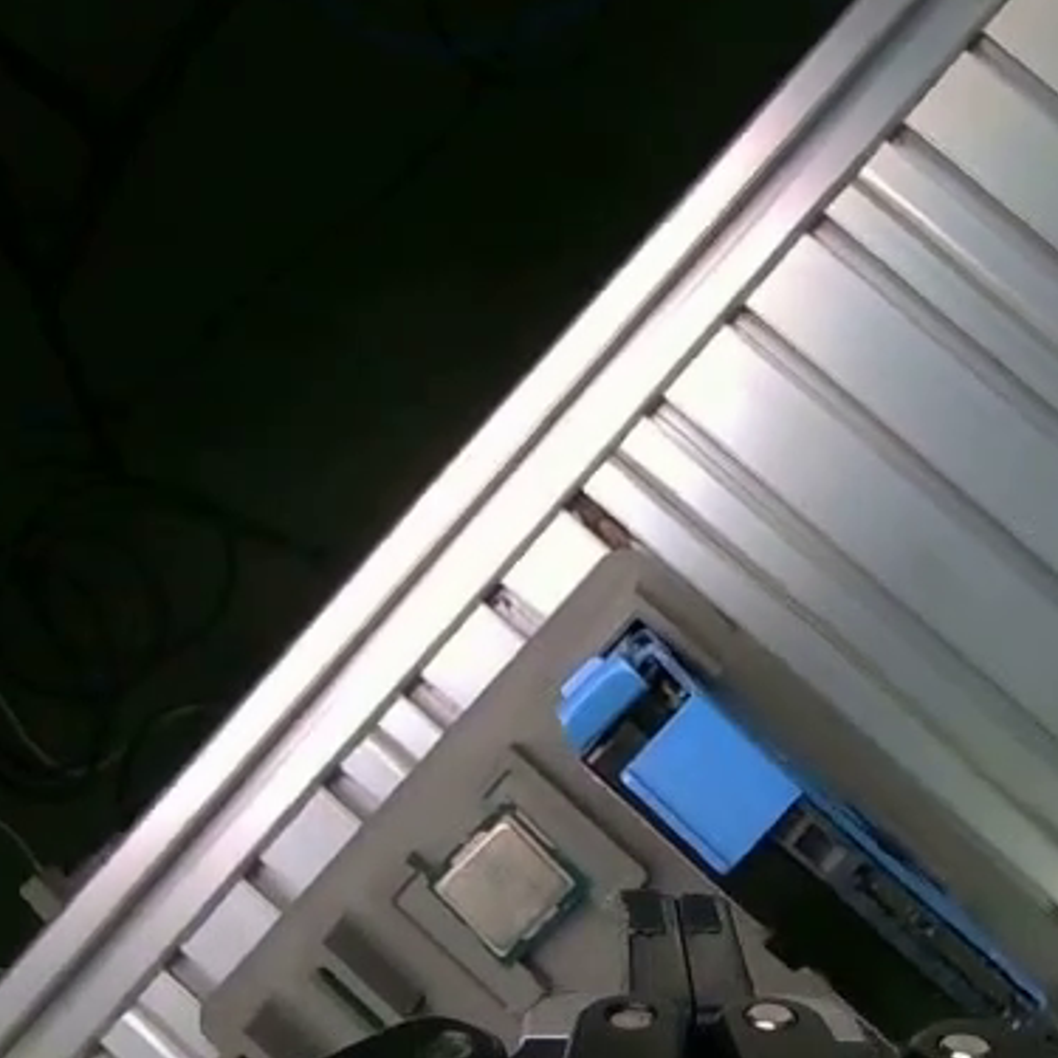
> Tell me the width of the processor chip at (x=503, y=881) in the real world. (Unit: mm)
36 millimeters.
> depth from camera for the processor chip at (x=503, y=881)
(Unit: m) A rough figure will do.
0.34 meters.
